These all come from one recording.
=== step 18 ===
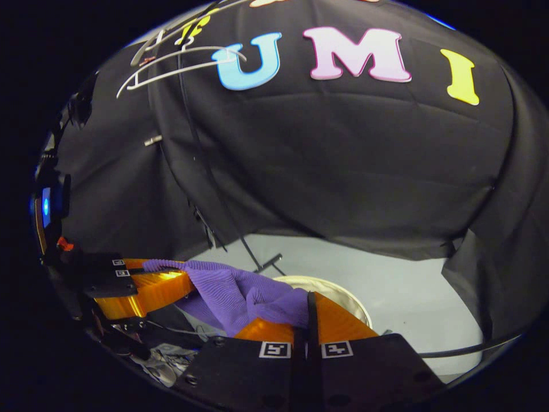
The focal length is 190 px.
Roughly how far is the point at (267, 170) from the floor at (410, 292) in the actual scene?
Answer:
about 105.9 cm
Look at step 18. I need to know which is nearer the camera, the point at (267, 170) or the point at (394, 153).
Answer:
the point at (394, 153)
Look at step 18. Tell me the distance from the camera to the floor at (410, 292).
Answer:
about 68.7 cm
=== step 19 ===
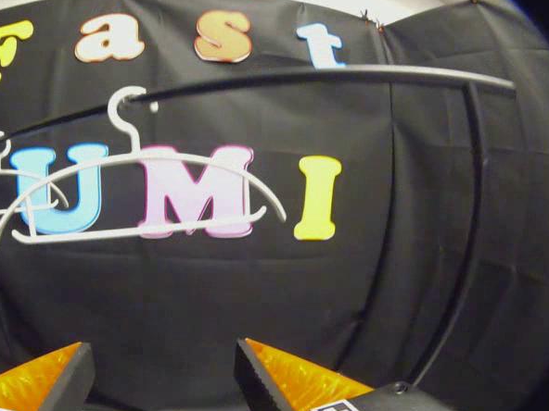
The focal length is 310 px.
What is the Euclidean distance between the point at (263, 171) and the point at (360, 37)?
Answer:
about 89.9 cm
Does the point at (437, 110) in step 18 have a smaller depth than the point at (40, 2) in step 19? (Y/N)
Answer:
Y
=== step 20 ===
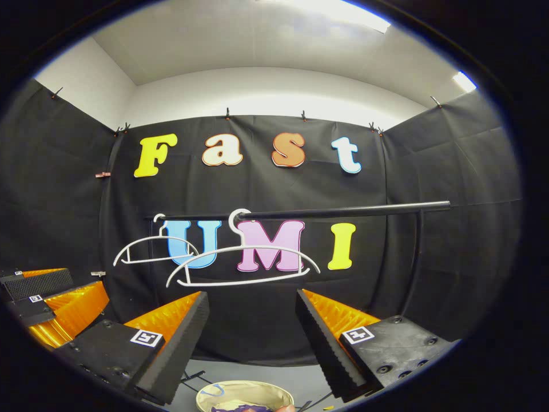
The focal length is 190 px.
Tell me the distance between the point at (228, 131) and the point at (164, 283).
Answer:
about 107.2 cm
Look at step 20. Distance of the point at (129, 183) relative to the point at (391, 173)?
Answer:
about 170.8 cm
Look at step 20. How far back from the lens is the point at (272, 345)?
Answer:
about 81.8 cm
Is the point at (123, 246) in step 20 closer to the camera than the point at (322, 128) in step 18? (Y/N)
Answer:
N
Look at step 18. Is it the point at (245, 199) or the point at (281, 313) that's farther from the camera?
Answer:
the point at (245, 199)
